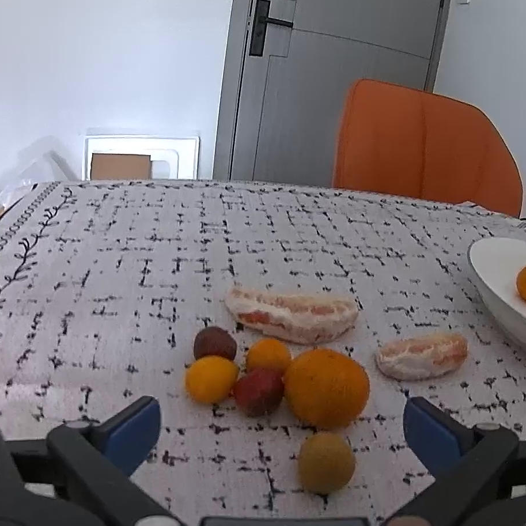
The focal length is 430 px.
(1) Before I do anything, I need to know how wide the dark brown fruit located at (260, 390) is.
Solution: 2.5 cm
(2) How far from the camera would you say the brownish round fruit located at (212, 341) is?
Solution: 22.5 cm
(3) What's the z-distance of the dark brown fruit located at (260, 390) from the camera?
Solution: 19.9 cm
